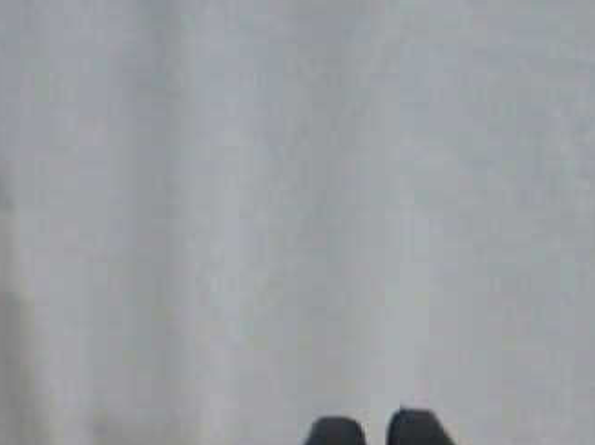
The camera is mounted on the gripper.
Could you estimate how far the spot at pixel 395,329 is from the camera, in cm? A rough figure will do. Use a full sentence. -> Along the camera's viewing axis, the spot at pixel 395,329 is 66 cm out.
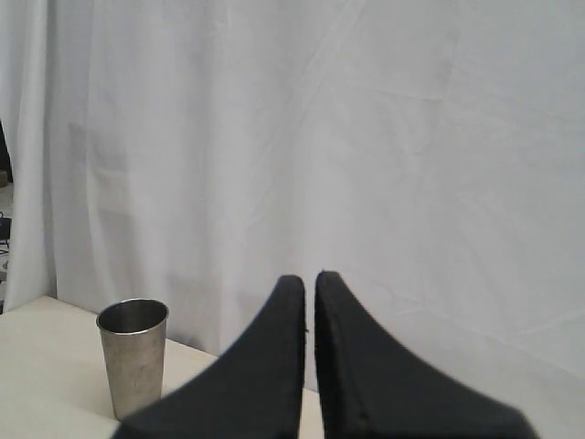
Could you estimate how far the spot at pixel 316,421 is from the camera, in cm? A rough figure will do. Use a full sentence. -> Along the camera's viewing axis, the spot at pixel 316,421 is 67 cm out.
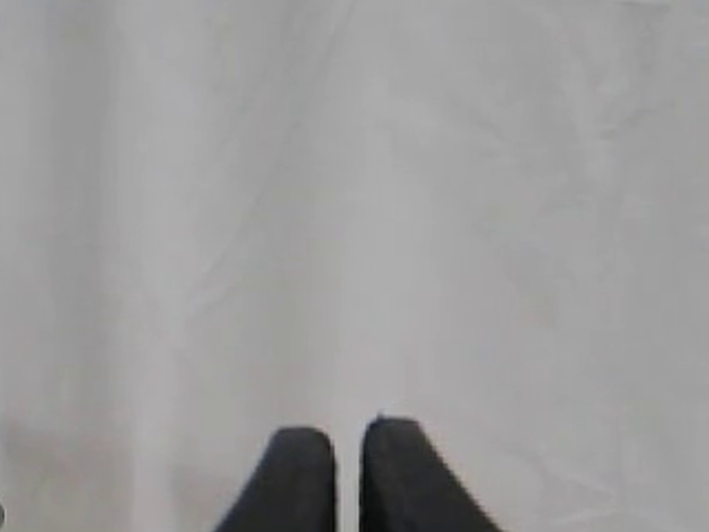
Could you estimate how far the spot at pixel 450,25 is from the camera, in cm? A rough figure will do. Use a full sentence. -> Along the camera's viewing axis, the spot at pixel 450,25 is 60 cm out.
